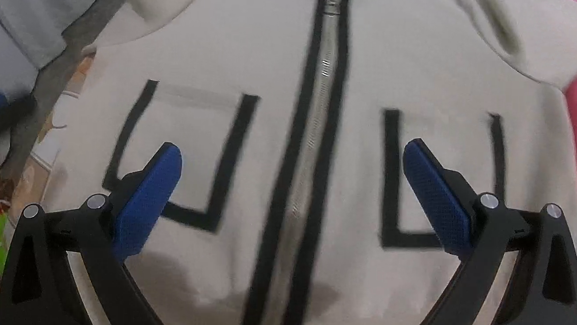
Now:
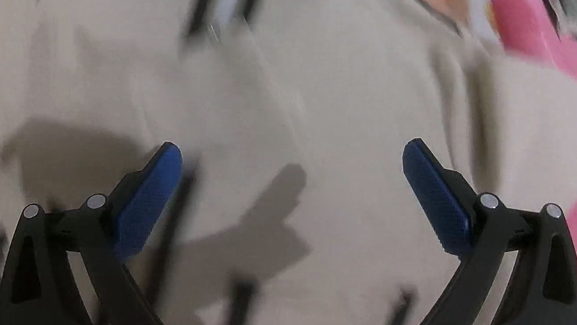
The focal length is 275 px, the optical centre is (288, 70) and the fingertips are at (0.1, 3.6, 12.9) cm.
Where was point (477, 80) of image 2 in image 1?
[487, 2]
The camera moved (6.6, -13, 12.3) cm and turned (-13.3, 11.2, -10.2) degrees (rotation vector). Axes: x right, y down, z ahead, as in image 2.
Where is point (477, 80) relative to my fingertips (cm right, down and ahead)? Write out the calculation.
Match in image 1: (487, 2)
Lens distortion: too large to triangulate
Depth ≈ 18.9 cm
Right of the camera ≈ 15.7 cm
Down from the camera ≈ 0.8 cm
Offset = (right, down, depth) - fingertips = (15.7, 0.8, 18.9) - (0.1, 3.6, 12.9) = (15.6, -2.8, 6.0) cm
Is that point where the fingertips would close? no
